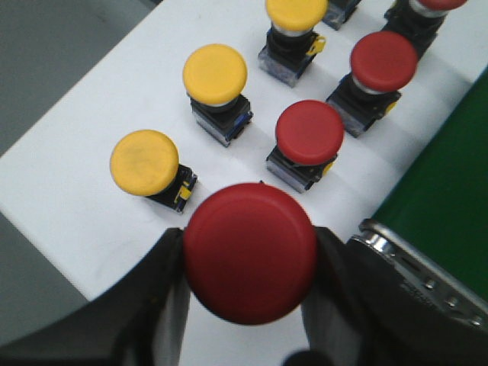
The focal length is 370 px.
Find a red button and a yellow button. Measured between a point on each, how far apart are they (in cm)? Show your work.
Red button: at (249, 239), depth ~ 10.6 cm
Yellow button: at (145, 163), depth ~ 20.7 cm
Gap across the image ~ 6.1 cm
Depth gap = 20.7 - 10.6 = 10.1 cm
Distance = sqrt(gap across the image**2 + depth gap**2) = sqrt(6.1**2 + 10.1**2) = 11.8 cm
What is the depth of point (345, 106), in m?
0.260
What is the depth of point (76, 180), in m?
0.285
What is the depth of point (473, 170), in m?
0.205
